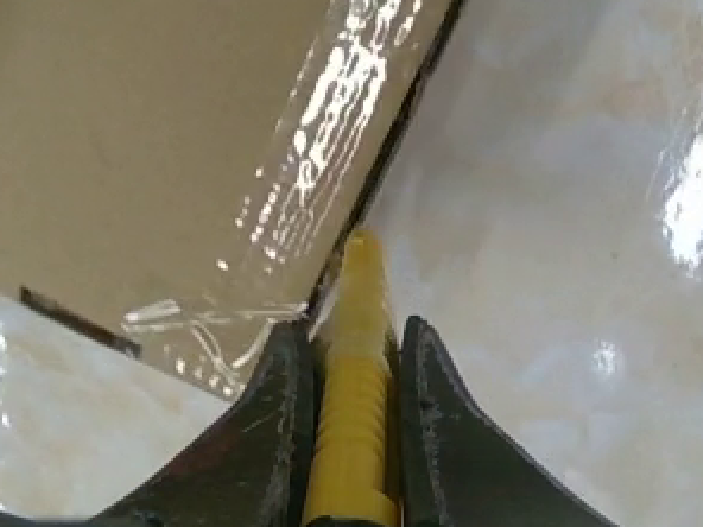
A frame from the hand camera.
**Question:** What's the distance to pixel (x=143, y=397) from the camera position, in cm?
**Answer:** 28.3 centimetres

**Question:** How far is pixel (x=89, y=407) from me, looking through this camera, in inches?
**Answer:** 11.3 inches

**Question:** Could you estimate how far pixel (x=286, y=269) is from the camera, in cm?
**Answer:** 21.9 centimetres

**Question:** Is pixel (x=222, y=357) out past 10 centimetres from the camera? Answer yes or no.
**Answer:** Yes

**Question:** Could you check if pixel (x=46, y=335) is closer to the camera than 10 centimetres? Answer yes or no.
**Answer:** No

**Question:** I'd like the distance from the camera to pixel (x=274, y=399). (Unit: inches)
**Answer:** 4.3 inches

